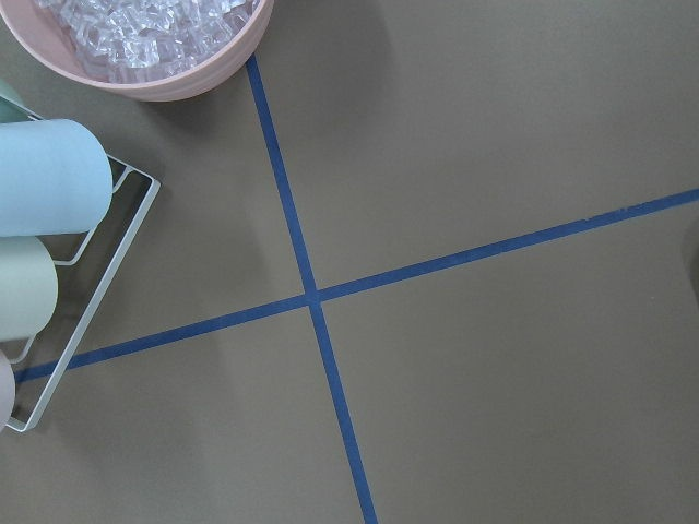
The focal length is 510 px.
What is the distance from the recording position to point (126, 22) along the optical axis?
36.9 centimetres

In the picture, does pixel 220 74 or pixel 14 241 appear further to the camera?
pixel 220 74

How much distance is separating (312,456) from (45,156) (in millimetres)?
287

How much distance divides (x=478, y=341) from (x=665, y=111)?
0.249 meters

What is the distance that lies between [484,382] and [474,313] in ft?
0.183

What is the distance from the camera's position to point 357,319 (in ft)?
1.363

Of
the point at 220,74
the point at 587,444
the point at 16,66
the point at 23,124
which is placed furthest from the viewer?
the point at 16,66

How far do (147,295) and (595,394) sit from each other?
0.373 m

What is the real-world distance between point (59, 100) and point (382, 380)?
0.360 metres

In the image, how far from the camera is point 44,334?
1.371 feet

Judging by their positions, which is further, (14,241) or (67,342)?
(67,342)

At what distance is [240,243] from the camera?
1.381 feet

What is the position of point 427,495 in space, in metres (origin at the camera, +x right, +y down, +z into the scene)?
(0.062, 0.184, 0.406)

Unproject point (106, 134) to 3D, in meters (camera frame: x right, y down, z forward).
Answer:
(-0.206, -0.110, 0.429)

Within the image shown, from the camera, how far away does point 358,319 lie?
41.5 centimetres

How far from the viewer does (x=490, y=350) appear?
41.2 centimetres

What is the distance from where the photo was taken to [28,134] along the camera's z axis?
0.297 meters

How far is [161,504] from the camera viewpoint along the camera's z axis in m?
0.408

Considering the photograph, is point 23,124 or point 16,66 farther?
point 16,66

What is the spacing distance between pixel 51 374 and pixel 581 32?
1.723ft

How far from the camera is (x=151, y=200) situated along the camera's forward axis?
0.421 meters

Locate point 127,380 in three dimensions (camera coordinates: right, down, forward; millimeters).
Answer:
(-182, 94, 415)

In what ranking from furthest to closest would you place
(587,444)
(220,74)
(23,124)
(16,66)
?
1. (16,66)
2. (587,444)
3. (220,74)
4. (23,124)
